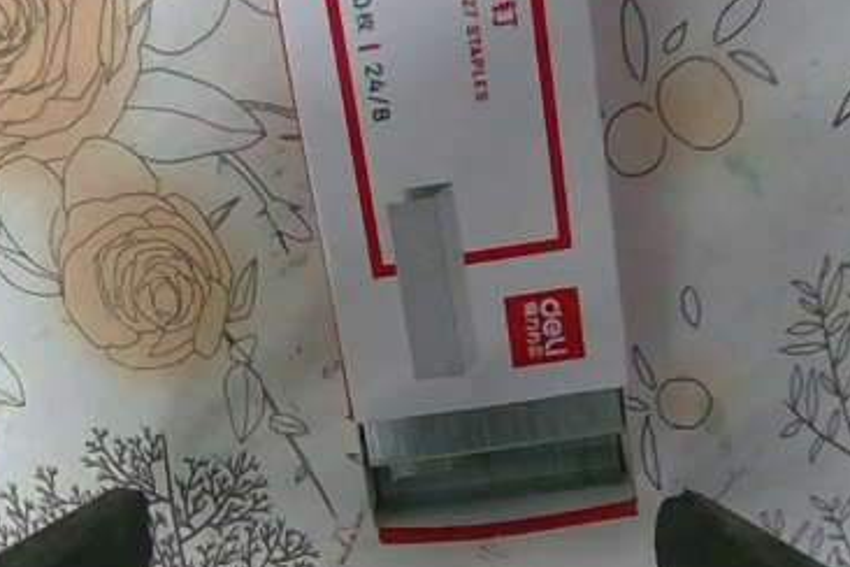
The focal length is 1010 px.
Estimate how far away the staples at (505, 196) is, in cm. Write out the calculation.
Real size ≈ 3.8 cm
Opposite edges: (320, 227), (608, 179)
Size in pixels = √((608 − 320)² + (227 − 179)²) = 292 px
Depth = focal length × real size / size in pixels = 1010 × 3.8 / 292 = 13.1 cm
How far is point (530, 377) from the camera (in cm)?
13.9
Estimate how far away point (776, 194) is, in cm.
14.1
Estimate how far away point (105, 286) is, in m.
0.148
